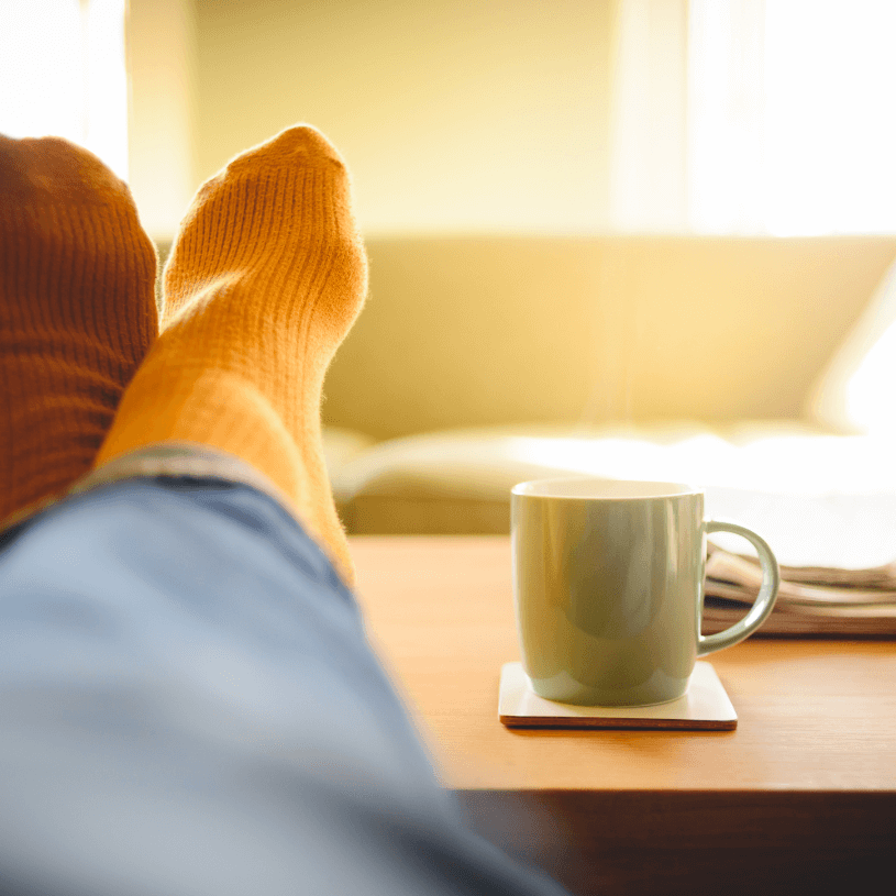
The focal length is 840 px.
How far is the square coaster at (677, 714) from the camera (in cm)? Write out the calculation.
Edges: (498, 699), (729, 699)
Physical span ≈ 9.8 cm
Span in pixels = 729 - 498 = 231 px
Distance = focal length · physical span / span in pixels = 840 · 9.8 / 231 = 35.6 cm
